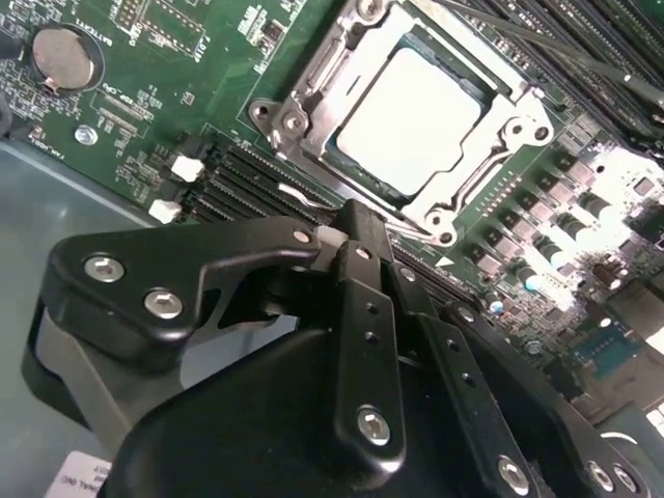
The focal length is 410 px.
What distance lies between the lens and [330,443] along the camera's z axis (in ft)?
0.198

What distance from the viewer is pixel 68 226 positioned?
6.60 inches

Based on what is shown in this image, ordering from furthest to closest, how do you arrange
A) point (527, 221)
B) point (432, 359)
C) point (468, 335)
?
point (527, 221) > point (468, 335) > point (432, 359)

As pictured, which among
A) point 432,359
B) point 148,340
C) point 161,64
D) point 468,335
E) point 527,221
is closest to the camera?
point 148,340

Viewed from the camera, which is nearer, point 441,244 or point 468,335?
point 468,335

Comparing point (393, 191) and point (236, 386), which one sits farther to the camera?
point (393, 191)

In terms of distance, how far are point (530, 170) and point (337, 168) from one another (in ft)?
0.266

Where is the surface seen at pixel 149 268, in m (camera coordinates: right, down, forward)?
(-0.034, 0.004, 0.076)

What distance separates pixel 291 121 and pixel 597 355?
0.638 ft

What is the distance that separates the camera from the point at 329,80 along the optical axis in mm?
147

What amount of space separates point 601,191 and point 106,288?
19.1cm

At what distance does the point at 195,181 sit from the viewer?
0.530 feet

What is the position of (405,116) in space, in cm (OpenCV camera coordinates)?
(2.8, -4.8, 15.2)

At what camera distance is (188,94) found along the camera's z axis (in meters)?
0.155

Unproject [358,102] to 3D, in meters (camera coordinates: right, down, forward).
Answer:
(0.010, -0.053, 0.151)

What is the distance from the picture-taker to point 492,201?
17.7cm

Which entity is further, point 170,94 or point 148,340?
point 170,94

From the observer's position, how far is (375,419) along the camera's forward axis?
2.52 inches

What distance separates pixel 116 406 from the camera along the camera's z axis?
62 millimetres

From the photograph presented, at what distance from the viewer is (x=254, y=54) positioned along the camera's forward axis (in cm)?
14.9

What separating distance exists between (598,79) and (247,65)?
13.0 cm

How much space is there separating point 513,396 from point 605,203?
119mm
